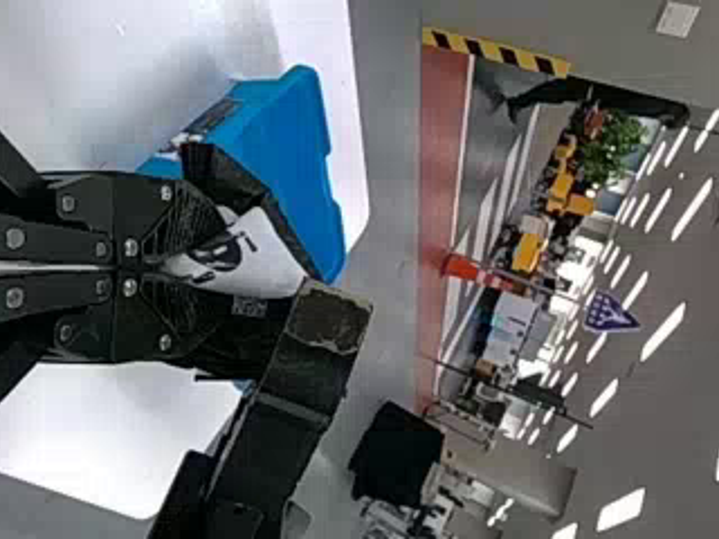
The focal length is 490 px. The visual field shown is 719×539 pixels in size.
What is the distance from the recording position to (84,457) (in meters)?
0.486

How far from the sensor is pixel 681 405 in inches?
168.58

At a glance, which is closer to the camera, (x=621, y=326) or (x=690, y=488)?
(x=690, y=488)

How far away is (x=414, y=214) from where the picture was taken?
375.6 centimetres

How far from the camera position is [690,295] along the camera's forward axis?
201.83 inches

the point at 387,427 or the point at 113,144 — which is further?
the point at 387,427

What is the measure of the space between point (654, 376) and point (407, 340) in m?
2.800

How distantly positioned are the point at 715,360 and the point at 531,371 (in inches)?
216.00

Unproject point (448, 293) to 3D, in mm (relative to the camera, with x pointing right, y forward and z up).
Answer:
(1079, 5847, -285)

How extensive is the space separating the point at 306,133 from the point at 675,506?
448.1 cm

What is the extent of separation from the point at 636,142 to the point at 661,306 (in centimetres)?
546.2

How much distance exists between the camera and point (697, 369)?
4248 mm

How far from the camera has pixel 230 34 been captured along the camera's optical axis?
456mm

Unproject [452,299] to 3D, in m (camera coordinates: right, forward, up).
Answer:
(1.221, 6.299, -0.395)

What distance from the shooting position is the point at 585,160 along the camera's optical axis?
1015.6 cm

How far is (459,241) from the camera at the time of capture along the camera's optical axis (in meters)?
5.450

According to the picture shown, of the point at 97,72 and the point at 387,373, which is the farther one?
the point at 387,373
